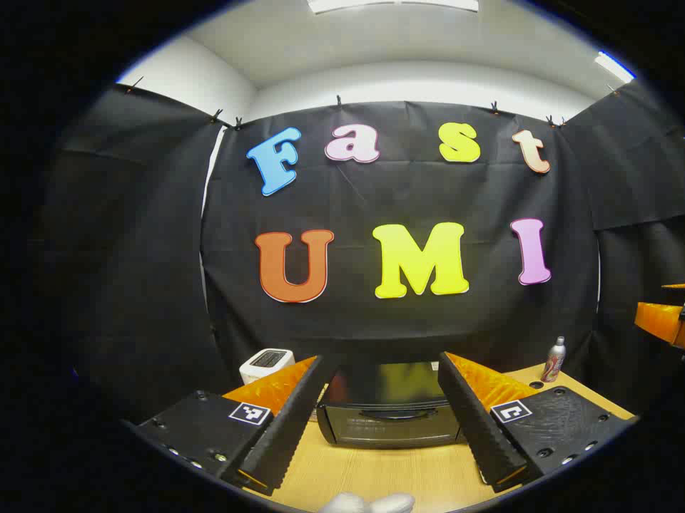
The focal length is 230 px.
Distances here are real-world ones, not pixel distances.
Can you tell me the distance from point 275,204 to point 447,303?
0.76 meters

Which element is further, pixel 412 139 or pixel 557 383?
pixel 412 139

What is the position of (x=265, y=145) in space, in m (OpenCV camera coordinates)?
(-0.369, -0.559, 0.876)

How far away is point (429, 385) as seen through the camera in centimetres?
35.9

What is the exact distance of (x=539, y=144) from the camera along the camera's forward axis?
24.21 inches

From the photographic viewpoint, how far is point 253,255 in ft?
2.74

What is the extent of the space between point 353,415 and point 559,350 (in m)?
0.57

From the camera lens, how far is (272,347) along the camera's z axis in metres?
0.79

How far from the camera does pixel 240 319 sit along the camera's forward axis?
0.81 m

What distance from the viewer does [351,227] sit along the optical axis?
790 millimetres

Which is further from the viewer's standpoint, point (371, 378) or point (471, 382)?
point (371, 378)

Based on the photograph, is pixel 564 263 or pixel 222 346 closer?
pixel 564 263

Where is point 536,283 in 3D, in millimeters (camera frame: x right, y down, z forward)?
(712, 114, 616)

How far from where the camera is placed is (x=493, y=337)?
0.63 m

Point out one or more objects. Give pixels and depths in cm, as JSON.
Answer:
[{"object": "white toaster", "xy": [266, 364], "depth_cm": 54.9}, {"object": "slim can", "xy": [554, 360], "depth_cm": 35.5}, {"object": "electric oven", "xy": [390, 406], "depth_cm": 30.1}]

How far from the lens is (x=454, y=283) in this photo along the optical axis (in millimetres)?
711

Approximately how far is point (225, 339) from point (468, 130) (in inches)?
57.09

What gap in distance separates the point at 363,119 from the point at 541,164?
82.0 centimetres
